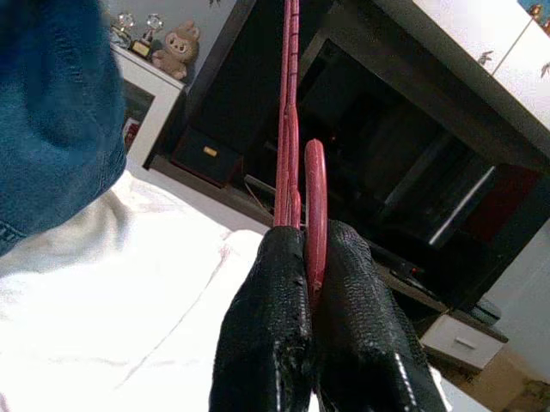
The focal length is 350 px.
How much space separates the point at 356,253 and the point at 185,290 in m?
0.31

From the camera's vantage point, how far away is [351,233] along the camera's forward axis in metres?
0.08

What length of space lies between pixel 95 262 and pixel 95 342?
9.5 centimetres

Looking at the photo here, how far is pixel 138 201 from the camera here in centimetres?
50.5

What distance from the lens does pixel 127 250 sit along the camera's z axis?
1.191 ft

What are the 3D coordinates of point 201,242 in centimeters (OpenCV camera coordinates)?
(-10.0, 5.5, 45.4)

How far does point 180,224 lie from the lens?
18.41 inches

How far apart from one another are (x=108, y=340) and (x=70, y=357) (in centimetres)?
3.2

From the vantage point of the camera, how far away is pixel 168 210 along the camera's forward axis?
49.8 cm

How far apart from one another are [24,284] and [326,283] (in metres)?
0.28

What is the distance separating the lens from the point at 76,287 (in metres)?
0.28

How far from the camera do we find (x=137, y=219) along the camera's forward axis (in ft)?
1.38

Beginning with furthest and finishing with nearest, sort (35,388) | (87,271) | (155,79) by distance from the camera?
1. (155,79)
2. (87,271)
3. (35,388)

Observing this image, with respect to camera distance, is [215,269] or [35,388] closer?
[35,388]

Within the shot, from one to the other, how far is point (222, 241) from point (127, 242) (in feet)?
0.51

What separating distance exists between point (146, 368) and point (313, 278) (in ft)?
0.74

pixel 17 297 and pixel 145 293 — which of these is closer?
pixel 17 297

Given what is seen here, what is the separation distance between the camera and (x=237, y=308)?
0.06m

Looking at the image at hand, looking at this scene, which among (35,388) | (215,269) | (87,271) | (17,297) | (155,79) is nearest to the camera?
(35,388)

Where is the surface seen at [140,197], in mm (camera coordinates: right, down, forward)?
(-213, -5, 534)

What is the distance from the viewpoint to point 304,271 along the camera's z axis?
0.07m

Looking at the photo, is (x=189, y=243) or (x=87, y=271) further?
(x=189, y=243)

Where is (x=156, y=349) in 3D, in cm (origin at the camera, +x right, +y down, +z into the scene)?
(-9.3, 11.5, 26.3)
